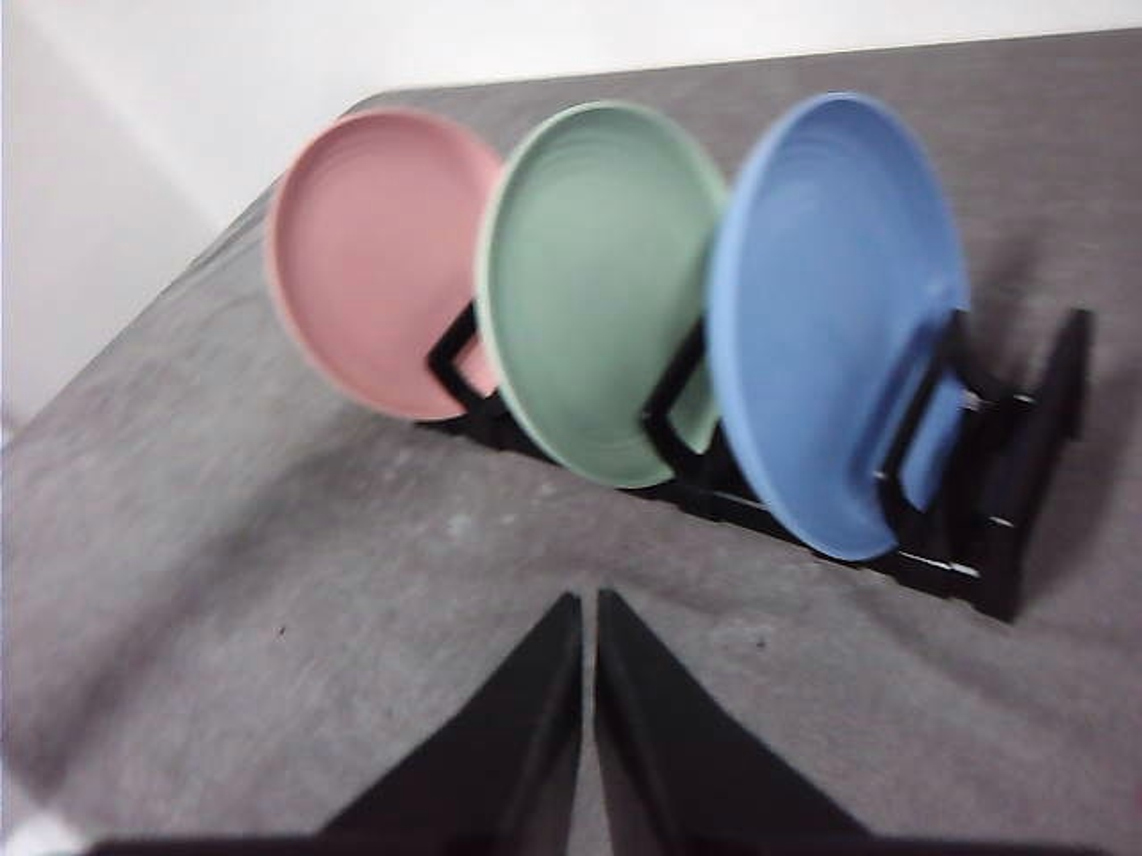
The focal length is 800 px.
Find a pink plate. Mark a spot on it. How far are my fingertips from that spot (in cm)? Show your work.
Where the fingertips would meet: pixel (591, 618), depth ≈ 12.3 cm
Pink plate: pixel (379, 205), depth ≈ 52.9 cm
Forward = object depth - fingertip depth = 52.9 - 12.3 = 40.6 cm
Right of the fingertips ≈ -13.6 cm
Down from the fingertips ≈ -17.4 cm
Straight-line distance = √(forward² + right² + down²) = √(40.6² + (-13.6)² + (-17.4)²) = 46.2 cm
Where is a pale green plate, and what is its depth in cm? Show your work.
Position in the image: (604, 209)
Opposite edges: (556, 458), (623, 104)
Apparent size = √((623 - 556)² + (458 - 104)²) = 360 px
Real size ≈ 18.5 cm
Depth = focal length × real size / apparent size = 800 × 18.5 / 360 = 41.1 cm
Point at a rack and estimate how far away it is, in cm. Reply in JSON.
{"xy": [960, 548], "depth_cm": 36.6}
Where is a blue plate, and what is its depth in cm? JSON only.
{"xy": [839, 280], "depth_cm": 37.7}
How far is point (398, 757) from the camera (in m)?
0.420
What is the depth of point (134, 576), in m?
0.597
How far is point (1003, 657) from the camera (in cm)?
35.2
